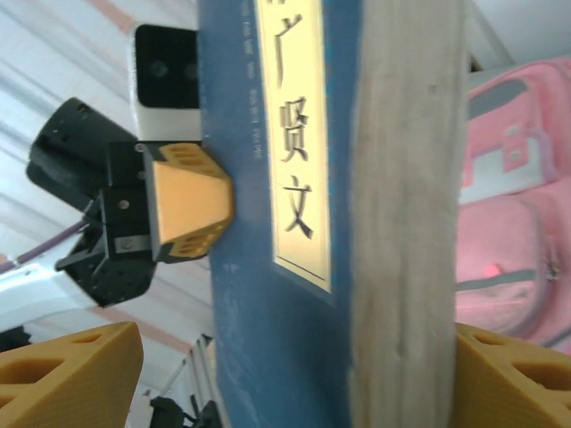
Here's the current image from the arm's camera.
To bring the tool in line with the bag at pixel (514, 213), nudge it right.
The along-axis distance from the fingertips to the bag works out to 8 inches.
